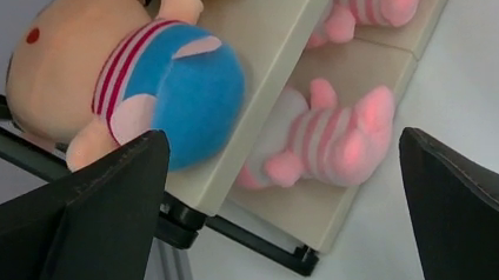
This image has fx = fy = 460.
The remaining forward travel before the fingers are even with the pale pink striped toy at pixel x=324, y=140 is 147 millimeters.
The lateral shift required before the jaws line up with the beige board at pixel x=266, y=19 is 12 millimeters left.
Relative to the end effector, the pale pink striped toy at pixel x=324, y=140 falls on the right.
